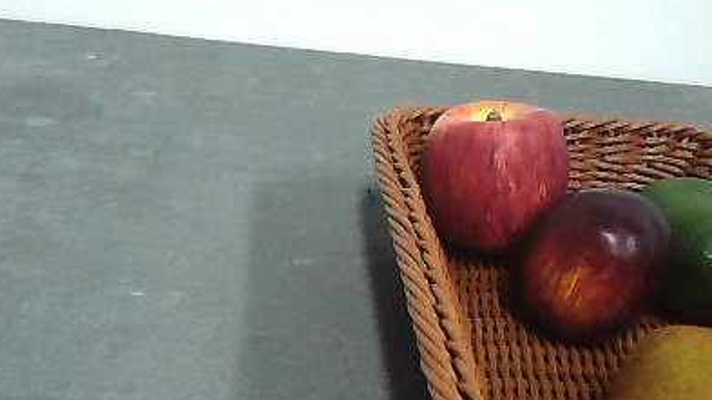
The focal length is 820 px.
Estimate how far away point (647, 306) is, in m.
0.342
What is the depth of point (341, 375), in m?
0.335
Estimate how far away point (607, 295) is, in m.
0.326
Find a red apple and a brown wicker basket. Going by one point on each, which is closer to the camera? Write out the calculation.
Red apple: pixel (493, 167), depth ~ 36.5 cm
Brown wicker basket: pixel (513, 393), depth ~ 32.0 cm
Depths: 32.0 < 36.5
Closer: brown wicker basket
